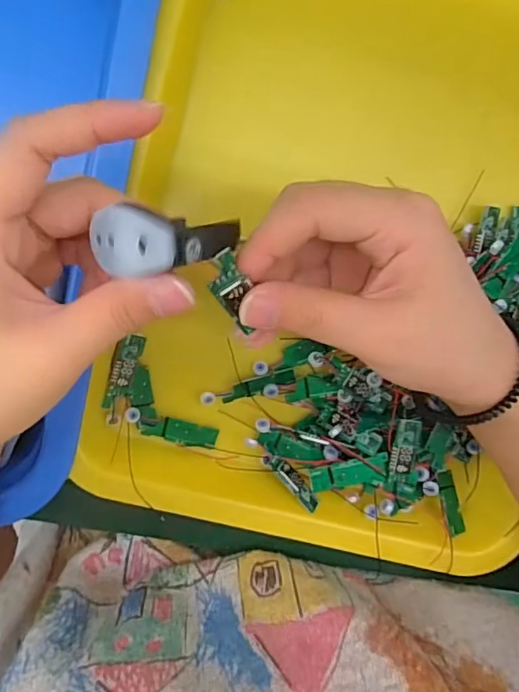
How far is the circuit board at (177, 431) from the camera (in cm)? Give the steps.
Opposite edges: (137, 422), (217, 441)
Physical size ≈ 4.5 cm
Size in pixels = sqrt((217 - 137)^2 + (441 - 422)^2) = 82 px
Focal length ≈ 530 px
Distance from the camera = focal length * physical size / size in pixels = 530 * 4.5 / 82 = 29.1 cm
